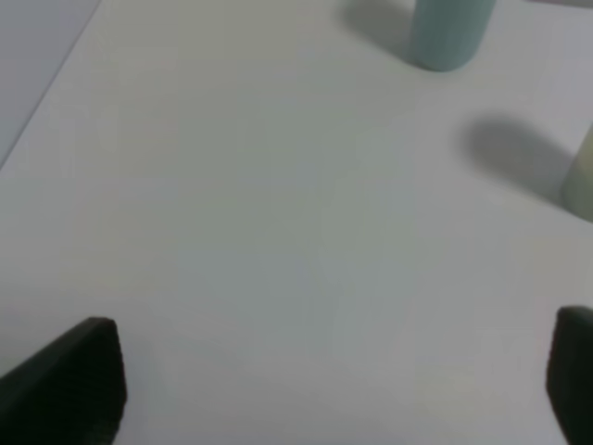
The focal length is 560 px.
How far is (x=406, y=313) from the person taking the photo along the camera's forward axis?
13.53 inches

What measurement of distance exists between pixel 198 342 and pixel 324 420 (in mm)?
84

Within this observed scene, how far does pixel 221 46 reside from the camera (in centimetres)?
52.5

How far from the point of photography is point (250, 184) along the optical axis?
41.1cm

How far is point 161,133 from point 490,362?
289 mm

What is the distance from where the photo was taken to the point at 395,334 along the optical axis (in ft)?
1.097

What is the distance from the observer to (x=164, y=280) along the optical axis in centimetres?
35.5

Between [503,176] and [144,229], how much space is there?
0.263 metres

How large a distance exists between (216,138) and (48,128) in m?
0.131

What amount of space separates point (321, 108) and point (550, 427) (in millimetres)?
287

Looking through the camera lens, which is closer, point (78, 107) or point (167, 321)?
point (167, 321)

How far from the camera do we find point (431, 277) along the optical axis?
1.185 feet

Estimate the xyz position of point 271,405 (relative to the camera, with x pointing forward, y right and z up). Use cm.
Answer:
(30.4, -1.3, -10.0)

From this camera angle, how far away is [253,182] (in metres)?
0.413

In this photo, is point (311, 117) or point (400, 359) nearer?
point (400, 359)

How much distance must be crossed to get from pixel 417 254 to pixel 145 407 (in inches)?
7.53

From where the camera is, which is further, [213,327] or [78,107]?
[78,107]

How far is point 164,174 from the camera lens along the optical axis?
1.366 ft

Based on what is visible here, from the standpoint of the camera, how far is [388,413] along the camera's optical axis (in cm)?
30.3

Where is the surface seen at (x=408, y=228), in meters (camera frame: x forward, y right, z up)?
(0.387, 0.077, -0.006)

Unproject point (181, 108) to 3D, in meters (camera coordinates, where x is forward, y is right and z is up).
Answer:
(0.465, -0.094, 0.091)
